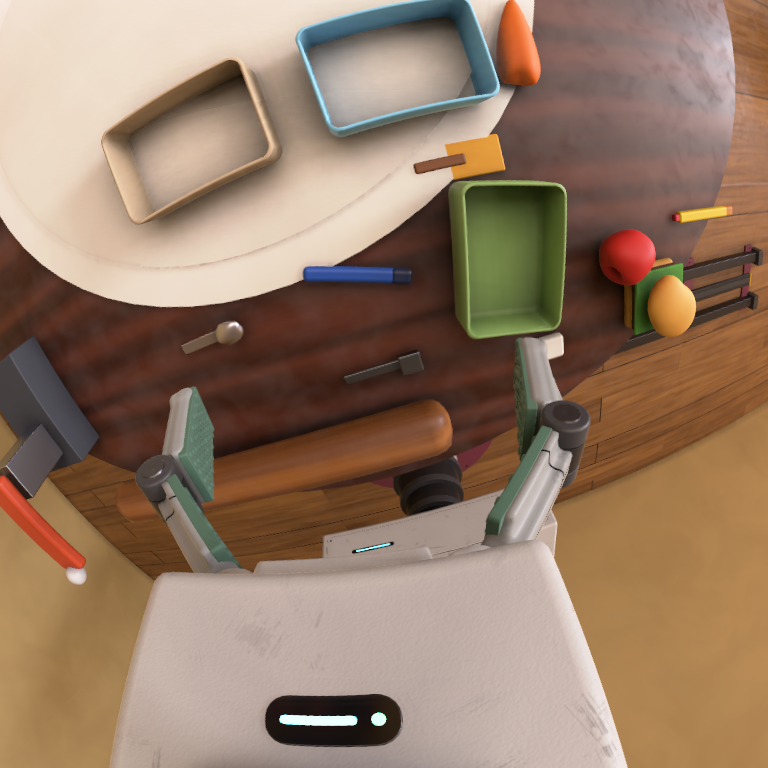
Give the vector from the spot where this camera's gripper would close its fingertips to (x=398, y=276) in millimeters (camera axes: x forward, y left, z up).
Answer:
(153, -25, 93)

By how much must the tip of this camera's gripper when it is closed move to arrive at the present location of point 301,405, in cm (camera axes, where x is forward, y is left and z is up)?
(22.8, 7.4, -2.2)

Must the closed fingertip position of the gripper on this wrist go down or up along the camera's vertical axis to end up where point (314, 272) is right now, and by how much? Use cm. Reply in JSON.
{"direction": "up", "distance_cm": 9.5}

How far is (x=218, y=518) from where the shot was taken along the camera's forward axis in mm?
1547

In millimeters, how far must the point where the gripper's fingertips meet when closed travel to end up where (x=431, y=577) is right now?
109

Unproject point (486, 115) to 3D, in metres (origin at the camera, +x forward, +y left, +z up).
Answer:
(0.246, -0.085, 0.222)

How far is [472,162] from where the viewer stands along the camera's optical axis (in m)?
0.268

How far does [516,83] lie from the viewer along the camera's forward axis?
0.720 feet

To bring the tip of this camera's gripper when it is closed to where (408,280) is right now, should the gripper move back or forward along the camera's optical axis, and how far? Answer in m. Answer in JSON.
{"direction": "forward", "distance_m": 0.156}

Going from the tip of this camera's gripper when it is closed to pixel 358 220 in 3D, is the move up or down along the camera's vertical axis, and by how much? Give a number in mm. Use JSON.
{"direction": "up", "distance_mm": 136}

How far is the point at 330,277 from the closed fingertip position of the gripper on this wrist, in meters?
0.179

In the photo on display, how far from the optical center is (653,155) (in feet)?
0.853

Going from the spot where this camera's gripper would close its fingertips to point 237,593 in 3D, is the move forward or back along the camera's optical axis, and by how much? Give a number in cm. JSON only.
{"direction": "back", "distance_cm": 10.3}

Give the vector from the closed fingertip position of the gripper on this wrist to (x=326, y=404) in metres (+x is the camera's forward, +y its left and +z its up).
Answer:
(0.230, 0.048, -0.021)

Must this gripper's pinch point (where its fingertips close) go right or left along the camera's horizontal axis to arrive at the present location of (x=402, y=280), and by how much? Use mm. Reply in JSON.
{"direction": "right", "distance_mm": 28}

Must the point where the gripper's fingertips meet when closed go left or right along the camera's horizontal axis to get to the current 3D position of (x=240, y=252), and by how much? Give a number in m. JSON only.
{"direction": "left", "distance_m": 0.111}

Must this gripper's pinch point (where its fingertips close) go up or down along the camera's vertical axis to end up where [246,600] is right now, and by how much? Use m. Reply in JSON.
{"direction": "down", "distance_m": 0.036}

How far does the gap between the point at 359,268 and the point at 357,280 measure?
11 mm

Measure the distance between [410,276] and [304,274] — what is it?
91mm

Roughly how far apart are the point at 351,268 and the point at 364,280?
0.050 ft
